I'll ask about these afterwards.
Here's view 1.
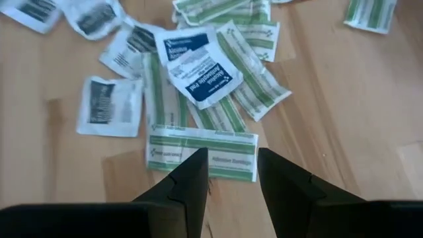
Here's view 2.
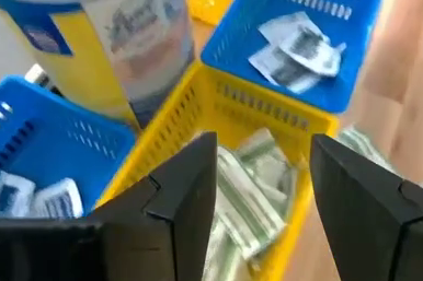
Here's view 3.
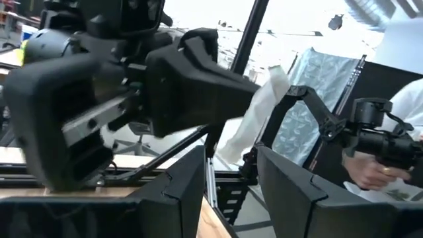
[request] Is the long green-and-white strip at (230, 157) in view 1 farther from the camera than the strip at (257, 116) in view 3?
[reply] yes
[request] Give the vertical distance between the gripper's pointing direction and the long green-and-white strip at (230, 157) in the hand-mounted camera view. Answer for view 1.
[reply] down: 2.8 cm
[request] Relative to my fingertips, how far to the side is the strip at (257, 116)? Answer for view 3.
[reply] right: 1.5 cm
